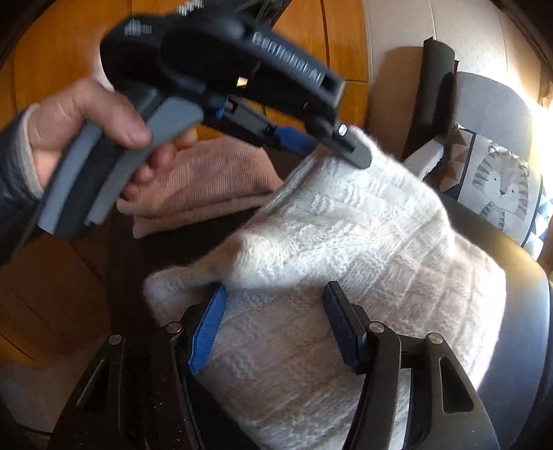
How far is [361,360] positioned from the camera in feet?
0.202

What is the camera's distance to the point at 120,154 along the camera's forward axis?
0.073 meters

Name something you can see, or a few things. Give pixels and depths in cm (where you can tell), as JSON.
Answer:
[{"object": "cream knit sweater", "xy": [346, 242]}, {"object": "folded pink garment", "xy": [194, 180], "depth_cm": 28.3}]

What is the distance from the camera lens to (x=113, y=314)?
20.3 cm

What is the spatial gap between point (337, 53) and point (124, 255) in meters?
1.097

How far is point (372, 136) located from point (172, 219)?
125.4cm

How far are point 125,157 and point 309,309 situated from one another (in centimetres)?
12.4

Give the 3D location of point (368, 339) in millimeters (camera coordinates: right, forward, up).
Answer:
(38, 70, -43)

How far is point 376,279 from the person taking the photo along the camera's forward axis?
12.1 centimetres

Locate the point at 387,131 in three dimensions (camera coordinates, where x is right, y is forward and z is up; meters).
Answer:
(0.662, 0.995, 0.574)

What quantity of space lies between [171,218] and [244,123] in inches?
8.03

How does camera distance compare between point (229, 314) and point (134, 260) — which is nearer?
point (229, 314)

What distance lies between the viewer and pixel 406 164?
1.496ft

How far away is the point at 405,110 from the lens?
2.768ft

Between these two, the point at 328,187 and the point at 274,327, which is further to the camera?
the point at 328,187

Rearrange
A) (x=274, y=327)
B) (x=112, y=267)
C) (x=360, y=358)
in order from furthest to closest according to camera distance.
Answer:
(x=112, y=267) → (x=274, y=327) → (x=360, y=358)

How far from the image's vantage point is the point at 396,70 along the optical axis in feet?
2.458

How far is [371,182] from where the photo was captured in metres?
0.140
